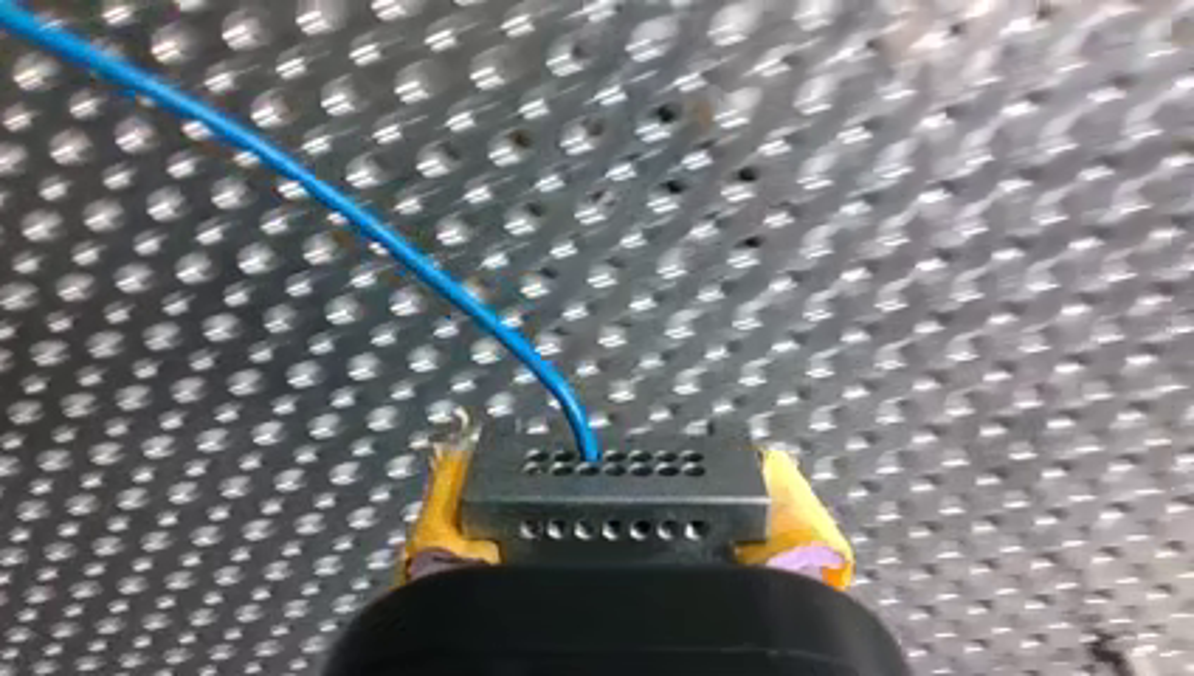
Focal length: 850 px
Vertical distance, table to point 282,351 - 0 millimetres
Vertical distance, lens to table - 221 millimetres
